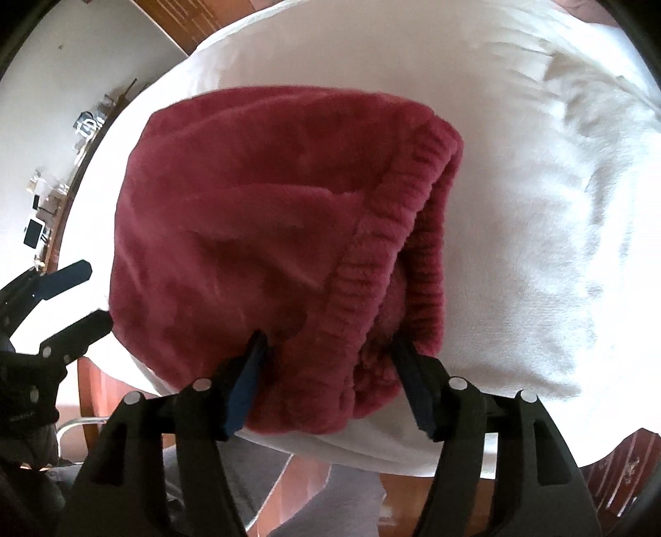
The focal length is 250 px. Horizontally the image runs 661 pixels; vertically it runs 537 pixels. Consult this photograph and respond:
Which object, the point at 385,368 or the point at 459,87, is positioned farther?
the point at 459,87

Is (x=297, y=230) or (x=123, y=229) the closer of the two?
(x=297, y=230)

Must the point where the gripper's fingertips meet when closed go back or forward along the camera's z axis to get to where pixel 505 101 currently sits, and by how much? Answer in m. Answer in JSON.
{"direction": "forward", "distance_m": 0.027}

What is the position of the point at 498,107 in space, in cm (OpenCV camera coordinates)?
(15.6, -15.0, 16.0)

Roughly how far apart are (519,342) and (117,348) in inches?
22.12

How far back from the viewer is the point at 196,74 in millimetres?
349

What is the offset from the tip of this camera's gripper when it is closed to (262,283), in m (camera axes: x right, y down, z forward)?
(-0.038, -0.029, 0.010)

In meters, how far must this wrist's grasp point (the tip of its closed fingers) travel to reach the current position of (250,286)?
0.054

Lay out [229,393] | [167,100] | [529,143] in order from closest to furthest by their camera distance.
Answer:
1. [229,393]
2. [529,143]
3. [167,100]

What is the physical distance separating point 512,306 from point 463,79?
21.9cm

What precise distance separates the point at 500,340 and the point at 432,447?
0.091 m

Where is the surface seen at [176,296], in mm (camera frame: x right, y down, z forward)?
(-102, 18, 148)

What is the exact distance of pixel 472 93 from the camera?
171 mm

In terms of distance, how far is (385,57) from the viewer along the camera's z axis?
213 millimetres

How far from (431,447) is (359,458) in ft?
0.182

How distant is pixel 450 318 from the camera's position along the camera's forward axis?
0.152m

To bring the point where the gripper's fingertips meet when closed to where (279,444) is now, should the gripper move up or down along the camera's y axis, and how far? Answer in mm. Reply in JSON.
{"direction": "down", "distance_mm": 110}

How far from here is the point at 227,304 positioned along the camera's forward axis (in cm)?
13.6

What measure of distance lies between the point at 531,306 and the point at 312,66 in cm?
34.7

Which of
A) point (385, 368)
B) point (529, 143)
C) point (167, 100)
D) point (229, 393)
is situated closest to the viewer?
point (229, 393)

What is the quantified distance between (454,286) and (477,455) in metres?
0.128

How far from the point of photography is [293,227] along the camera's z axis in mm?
128

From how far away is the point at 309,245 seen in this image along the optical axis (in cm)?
12.5

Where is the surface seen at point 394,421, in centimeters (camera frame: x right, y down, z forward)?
(4.6, 10.7, 15.3)

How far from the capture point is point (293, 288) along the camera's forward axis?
132 millimetres

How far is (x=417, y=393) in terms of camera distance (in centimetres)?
8.0

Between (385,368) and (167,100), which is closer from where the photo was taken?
(385,368)
